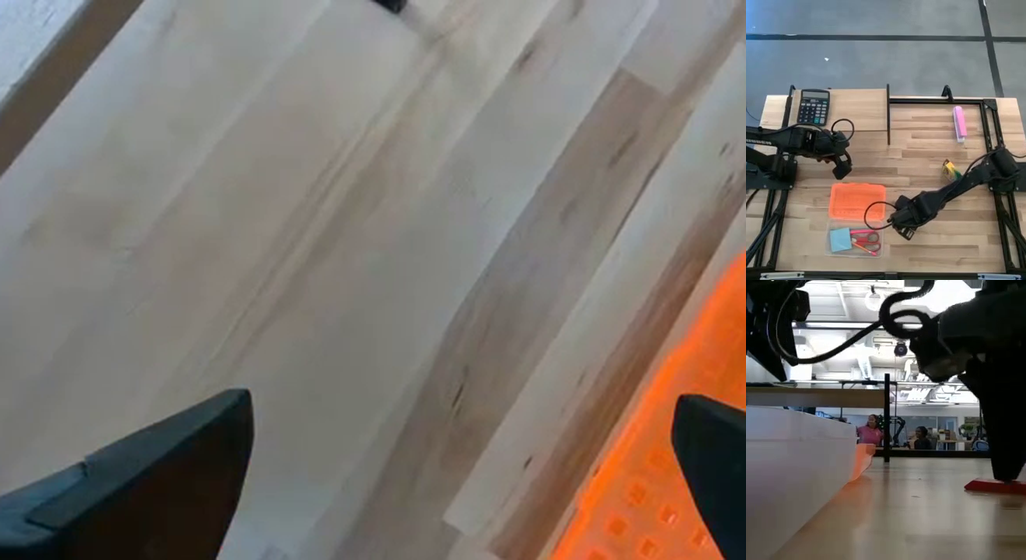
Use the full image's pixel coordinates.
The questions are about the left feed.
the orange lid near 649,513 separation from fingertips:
18 cm
